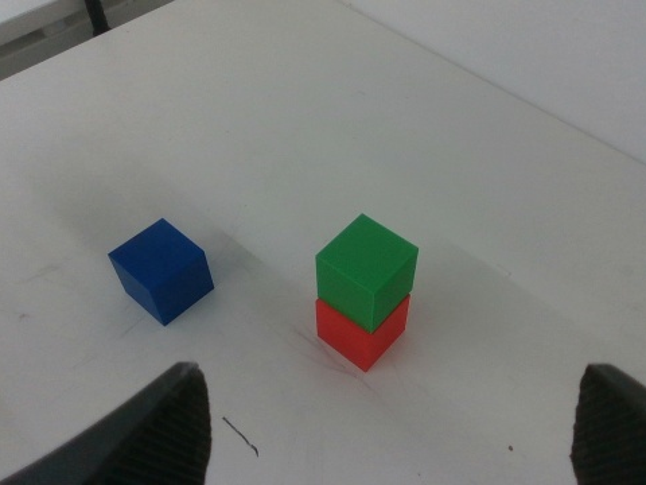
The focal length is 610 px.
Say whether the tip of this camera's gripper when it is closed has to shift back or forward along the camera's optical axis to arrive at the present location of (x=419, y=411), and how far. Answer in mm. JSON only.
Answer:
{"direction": "forward", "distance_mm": 332}

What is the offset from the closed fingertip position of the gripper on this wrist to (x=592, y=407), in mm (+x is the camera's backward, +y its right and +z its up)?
(10, 34, 2)

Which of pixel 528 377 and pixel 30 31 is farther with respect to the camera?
pixel 30 31

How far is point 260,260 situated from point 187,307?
0.073 m

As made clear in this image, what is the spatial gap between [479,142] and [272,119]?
0.714 ft

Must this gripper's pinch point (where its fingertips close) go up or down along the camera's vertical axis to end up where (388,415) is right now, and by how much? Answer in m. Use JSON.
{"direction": "down", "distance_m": 0.096}

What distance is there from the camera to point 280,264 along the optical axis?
53.4 cm

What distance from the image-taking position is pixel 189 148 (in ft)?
2.039

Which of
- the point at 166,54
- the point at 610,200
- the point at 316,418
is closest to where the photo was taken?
the point at 316,418

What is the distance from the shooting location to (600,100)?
599mm

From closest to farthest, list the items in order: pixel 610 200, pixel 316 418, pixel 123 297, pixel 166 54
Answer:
1. pixel 316 418
2. pixel 123 297
3. pixel 610 200
4. pixel 166 54

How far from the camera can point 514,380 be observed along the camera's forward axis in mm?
463

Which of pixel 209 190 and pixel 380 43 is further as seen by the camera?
pixel 380 43

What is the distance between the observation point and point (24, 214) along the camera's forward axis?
1.894 ft

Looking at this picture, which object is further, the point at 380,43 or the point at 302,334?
the point at 380,43

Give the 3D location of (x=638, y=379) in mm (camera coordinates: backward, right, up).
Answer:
(-462, 245, -106)

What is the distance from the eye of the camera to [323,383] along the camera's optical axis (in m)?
0.466

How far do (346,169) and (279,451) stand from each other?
0.924 feet

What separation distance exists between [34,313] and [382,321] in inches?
11.32

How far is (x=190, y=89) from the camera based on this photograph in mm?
677

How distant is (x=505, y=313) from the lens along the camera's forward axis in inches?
19.70

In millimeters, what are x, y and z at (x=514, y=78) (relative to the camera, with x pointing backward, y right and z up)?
(-658, 211, 180)

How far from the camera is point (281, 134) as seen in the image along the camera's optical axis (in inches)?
24.79

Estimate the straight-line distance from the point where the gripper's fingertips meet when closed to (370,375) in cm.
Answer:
35.9

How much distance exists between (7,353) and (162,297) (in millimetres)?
131

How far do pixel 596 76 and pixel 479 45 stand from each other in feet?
0.446

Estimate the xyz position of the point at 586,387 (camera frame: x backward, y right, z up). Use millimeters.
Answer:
(-110, 49, -27)
